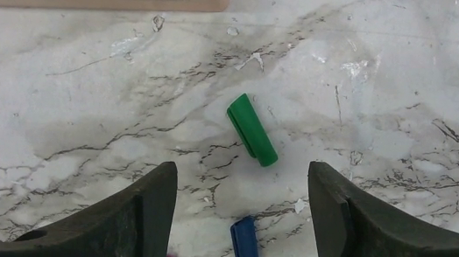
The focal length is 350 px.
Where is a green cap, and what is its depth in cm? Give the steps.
Location: (242, 114)
Edge pixels: (235, 101), (268, 166)
Size in the image = √((268 − 235)² + (166 − 101)²) = 73 px
Real size ≈ 4.1 cm
Distance from the camera = focal length × real size / size in the image = 350 × 4.1 / 73 = 19.7 cm
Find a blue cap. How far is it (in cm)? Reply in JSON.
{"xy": [245, 246], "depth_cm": 19.8}
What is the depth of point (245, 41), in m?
0.193
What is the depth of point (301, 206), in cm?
20.6
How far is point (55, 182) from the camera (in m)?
0.200
